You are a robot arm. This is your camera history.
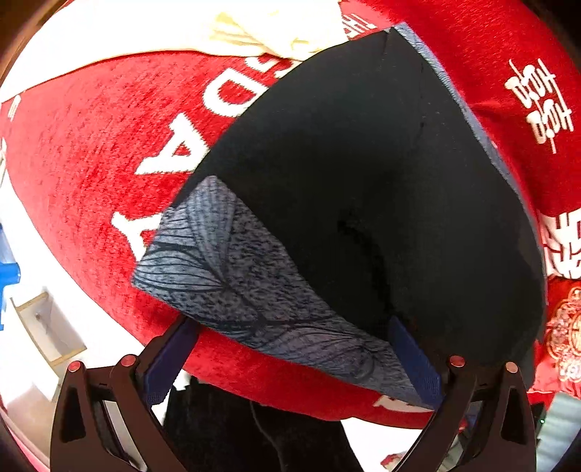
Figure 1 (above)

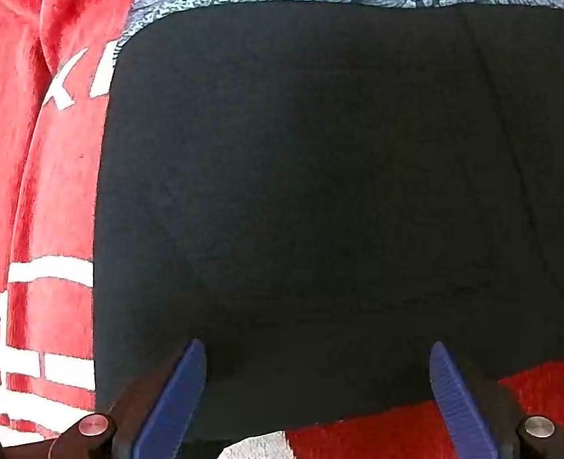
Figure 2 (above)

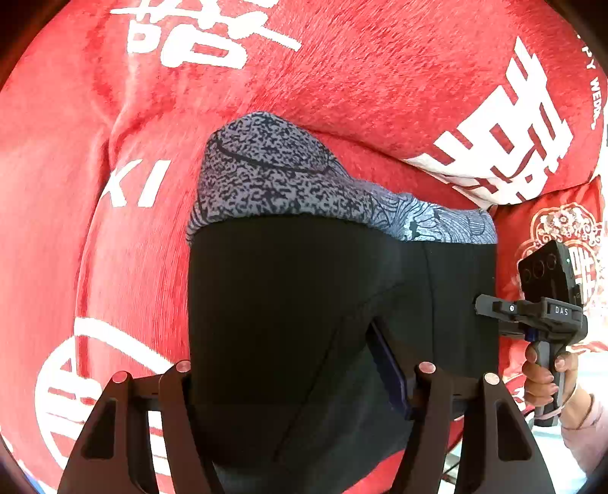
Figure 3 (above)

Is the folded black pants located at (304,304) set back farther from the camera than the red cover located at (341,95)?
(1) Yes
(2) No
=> (2) No
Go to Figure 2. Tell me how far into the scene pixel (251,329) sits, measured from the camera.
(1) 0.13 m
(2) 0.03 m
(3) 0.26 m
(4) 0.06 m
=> (1) 0.13 m
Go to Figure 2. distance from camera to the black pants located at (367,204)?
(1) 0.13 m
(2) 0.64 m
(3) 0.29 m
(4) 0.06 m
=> (1) 0.13 m
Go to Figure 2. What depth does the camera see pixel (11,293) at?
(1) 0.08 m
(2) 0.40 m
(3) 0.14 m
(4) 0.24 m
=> (4) 0.24 m
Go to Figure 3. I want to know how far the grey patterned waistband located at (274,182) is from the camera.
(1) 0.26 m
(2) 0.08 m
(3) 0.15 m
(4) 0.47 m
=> (2) 0.08 m
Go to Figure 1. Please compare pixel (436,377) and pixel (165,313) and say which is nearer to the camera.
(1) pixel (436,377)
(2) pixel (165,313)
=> (1) pixel (436,377)
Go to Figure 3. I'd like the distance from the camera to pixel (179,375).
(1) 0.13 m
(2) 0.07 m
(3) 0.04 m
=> (2) 0.07 m
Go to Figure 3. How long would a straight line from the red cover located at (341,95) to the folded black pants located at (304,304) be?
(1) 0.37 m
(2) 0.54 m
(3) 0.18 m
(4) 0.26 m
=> (3) 0.18 m
